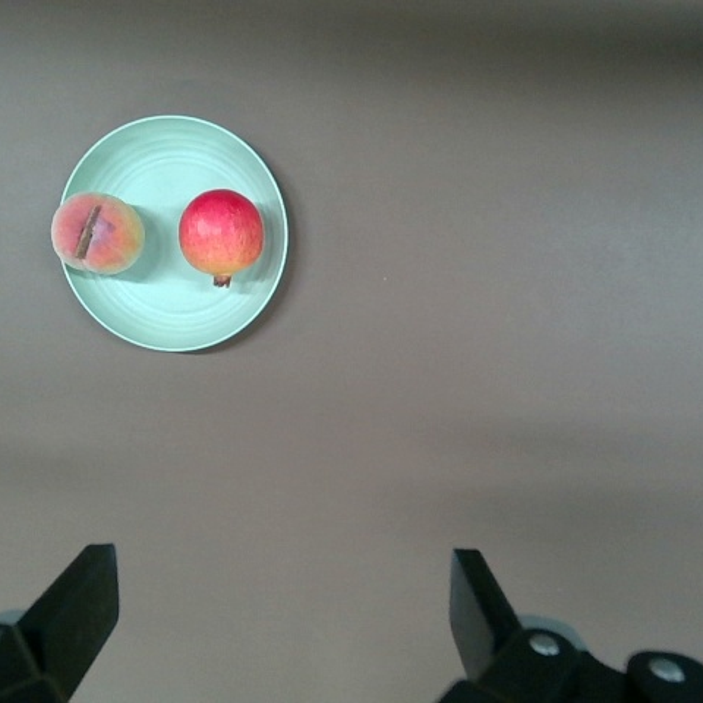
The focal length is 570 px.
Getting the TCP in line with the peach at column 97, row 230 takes 19 centimetres to the left and 13 centimetres up.
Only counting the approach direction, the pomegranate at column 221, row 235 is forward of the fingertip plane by 36 centimetres.
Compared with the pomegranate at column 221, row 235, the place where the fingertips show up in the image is lower.
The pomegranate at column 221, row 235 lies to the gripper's left.
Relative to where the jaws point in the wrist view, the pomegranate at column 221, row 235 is 12 centimetres up.
